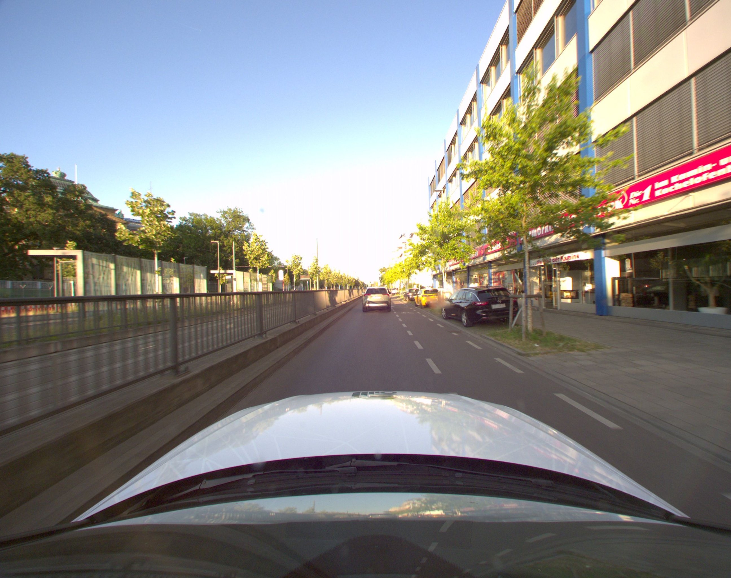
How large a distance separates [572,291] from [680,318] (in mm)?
7604

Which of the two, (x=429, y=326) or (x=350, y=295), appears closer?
(x=429, y=326)

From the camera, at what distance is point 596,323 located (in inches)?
334

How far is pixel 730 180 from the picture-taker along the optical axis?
6062 millimetres

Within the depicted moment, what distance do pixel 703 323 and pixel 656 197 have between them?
3544 mm

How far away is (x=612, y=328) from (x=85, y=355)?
423 inches

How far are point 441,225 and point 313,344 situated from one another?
12.3 meters

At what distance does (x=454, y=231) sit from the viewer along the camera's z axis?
1568cm

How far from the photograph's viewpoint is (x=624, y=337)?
6.47 m

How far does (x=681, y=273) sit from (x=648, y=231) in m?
2.13

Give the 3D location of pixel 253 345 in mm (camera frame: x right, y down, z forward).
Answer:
(-2125, 1058, 5237)

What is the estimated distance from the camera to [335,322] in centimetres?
1225

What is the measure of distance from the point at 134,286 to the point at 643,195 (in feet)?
62.7

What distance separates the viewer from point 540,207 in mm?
7173

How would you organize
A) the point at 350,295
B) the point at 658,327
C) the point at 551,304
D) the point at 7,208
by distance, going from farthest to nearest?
the point at 7,208 > the point at 350,295 > the point at 551,304 > the point at 658,327

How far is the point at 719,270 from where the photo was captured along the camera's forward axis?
778cm

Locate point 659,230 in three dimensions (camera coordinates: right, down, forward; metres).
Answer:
(10.40, -2.04, 9.47)

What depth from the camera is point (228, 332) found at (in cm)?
467

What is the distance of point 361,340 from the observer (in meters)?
8.11

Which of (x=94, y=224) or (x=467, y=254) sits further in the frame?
(x=94, y=224)

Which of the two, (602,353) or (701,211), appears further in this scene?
(701,211)

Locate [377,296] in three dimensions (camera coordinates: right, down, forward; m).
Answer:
(0.70, 0.45, 16.80)

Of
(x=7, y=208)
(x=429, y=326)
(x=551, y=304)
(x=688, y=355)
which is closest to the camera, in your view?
(x=688, y=355)
